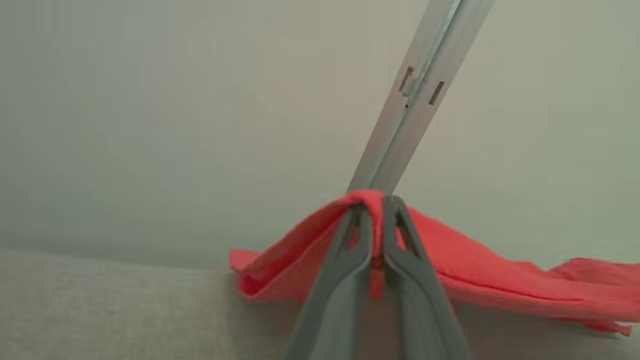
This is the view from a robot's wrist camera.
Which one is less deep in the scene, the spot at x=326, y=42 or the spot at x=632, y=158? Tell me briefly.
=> Should be the spot at x=326, y=42.
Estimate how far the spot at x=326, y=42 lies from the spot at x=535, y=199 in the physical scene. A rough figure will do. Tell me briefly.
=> The distance is about 0.47 m.
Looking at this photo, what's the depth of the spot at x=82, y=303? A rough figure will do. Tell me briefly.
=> It's 0.20 m away.
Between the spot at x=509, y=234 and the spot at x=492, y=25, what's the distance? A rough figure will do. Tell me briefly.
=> I'd say 0.39 m.
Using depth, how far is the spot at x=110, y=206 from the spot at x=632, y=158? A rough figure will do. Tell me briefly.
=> Estimated: 0.88 m.
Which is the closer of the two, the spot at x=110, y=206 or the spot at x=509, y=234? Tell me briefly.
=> It's the spot at x=110, y=206.
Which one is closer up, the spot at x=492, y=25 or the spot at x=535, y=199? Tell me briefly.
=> The spot at x=492, y=25 is closest.
